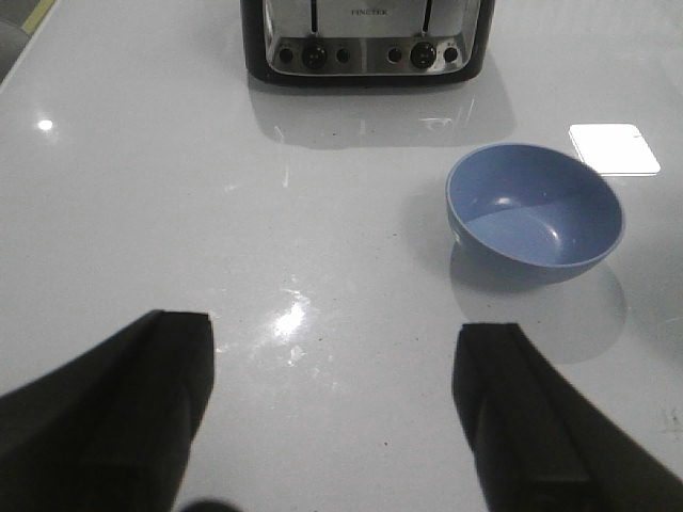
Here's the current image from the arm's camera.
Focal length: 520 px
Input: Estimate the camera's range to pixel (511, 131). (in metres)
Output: The depth is 0.558 m.
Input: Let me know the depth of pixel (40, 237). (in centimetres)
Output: 44.7 cm.
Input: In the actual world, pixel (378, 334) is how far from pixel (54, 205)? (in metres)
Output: 0.312 m
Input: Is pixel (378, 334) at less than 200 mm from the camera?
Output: Nope
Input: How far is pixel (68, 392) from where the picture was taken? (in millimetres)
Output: The camera is 79 mm from pixel (68, 392).
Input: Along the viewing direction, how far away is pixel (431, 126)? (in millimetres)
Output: Estimated at 561 mm.
